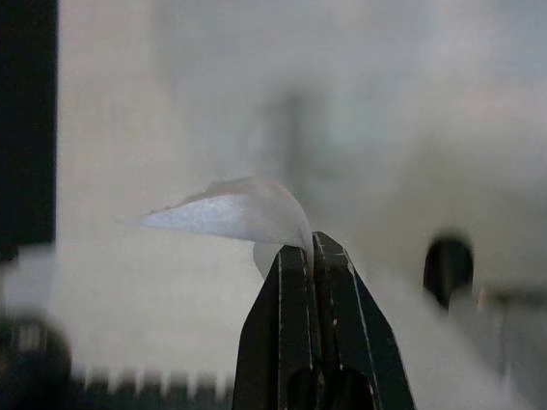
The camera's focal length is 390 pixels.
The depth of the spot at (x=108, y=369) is 80 centimetres.
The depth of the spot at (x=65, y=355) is 82 centimetres.
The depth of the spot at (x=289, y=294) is 8 centimetres.
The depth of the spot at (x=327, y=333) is 7 centimetres.
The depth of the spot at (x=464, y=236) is 60 centimetres.
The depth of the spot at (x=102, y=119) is 79 centimetres.
